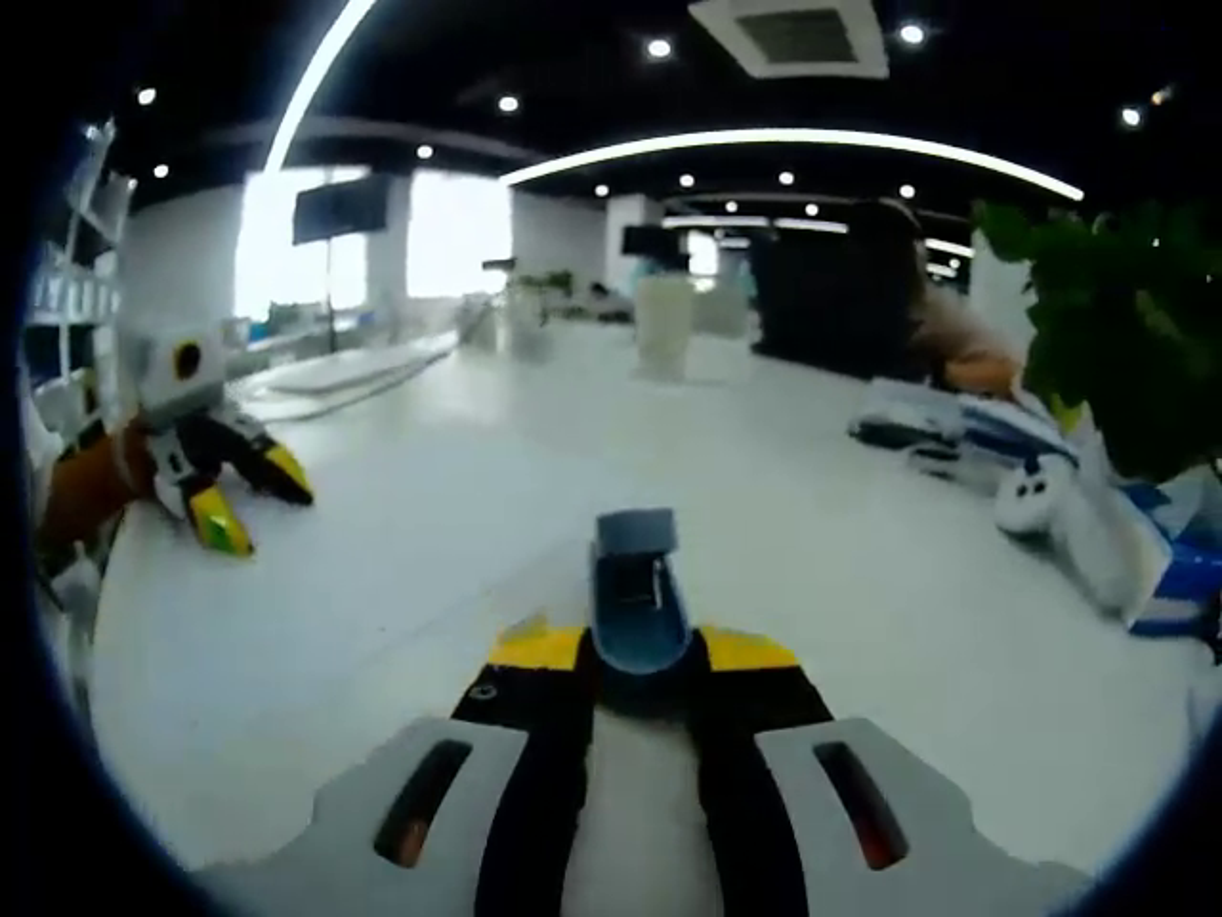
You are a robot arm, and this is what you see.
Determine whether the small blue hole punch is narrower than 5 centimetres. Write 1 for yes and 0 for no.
1
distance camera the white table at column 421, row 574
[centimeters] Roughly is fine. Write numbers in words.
Fifteen centimetres
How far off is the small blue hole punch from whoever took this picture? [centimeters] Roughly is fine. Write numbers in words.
Twelve centimetres
